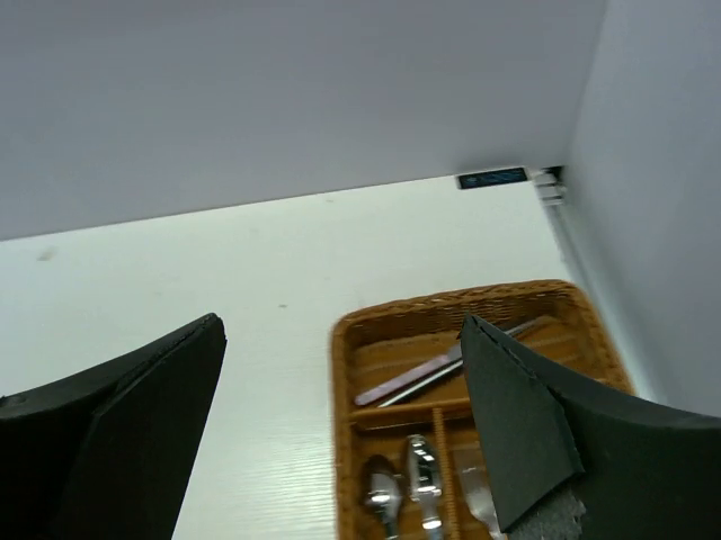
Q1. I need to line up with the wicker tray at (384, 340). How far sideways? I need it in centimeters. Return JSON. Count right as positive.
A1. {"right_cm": 3.4}

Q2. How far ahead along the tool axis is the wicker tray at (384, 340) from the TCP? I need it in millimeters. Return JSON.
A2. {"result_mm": 203}

